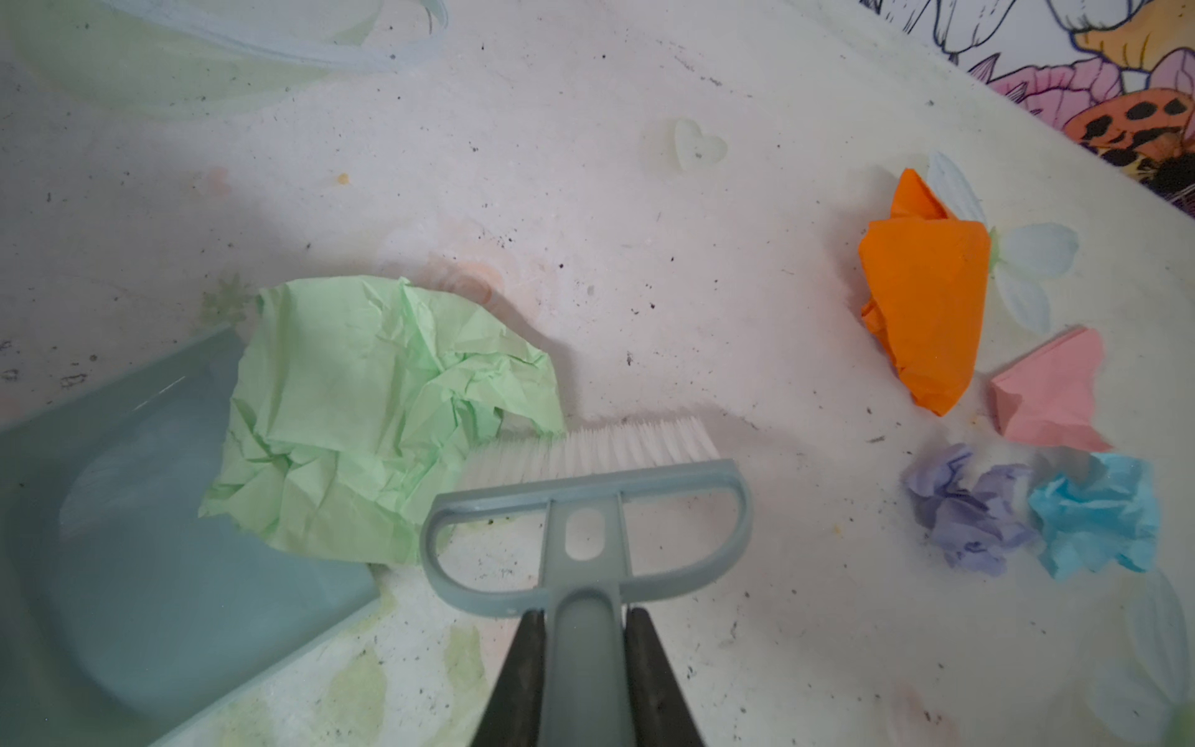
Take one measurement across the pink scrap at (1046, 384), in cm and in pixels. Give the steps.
Actual size: about 5.5 cm
Endpoints: (1043, 343), (1051, 445)
Apparent size = sqrt((1051 - 1043)^2 + (445 - 343)^2) = 102 px
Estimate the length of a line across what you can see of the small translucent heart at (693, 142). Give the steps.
Actual size: about 2.8 cm
Endpoints: (674, 147), (719, 137)
Apparent size = sqrt((719 - 674)^2 + (147 - 137)^2) = 46 px
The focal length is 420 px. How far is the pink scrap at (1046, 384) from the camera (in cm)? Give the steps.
Depth = focal length * actual size / apparent size = 420 * 5.5 / 102 = 22.6 cm
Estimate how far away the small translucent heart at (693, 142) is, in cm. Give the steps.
Depth = focal length * actual size / apparent size = 420 * 2.8 / 46 = 25.6 cm
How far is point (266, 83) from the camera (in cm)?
22.4
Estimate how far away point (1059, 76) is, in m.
0.28
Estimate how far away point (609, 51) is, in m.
0.25
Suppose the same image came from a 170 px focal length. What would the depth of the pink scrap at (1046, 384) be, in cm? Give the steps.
Depth = focal length * actual size / apparent size = 170 * 5.5 / 102 = 9.2 cm
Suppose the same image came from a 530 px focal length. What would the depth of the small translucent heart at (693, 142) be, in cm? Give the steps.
Depth = focal length * actual size / apparent size = 530 * 2.8 / 46 = 32.3 cm
